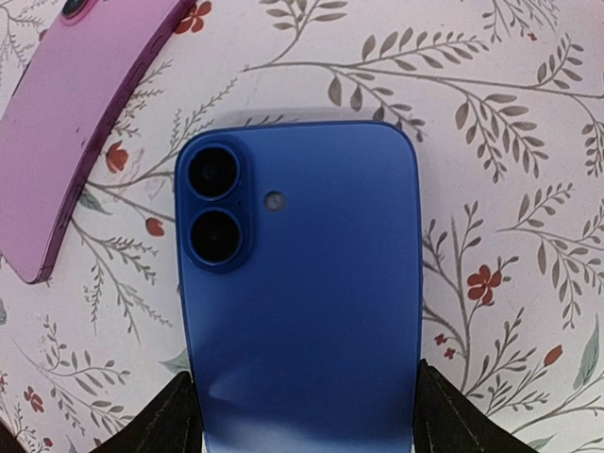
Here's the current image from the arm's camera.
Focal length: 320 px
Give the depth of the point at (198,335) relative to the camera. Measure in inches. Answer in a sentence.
The range from the camera to the point at (198,335) is 3 inches.
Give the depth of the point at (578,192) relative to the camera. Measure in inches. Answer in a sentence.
The range from the camera to the point at (578,192) is 3 inches.
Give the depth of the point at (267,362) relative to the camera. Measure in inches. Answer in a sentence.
The range from the camera to the point at (267,362) is 3 inches.
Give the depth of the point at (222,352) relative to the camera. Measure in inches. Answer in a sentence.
The range from the camera to the point at (222,352) is 3 inches.
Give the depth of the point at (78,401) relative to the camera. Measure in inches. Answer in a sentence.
The range from the camera to the point at (78,401) is 4 inches.
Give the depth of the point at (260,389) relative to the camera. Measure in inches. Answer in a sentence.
The range from the camera to the point at (260,389) is 3 inches.
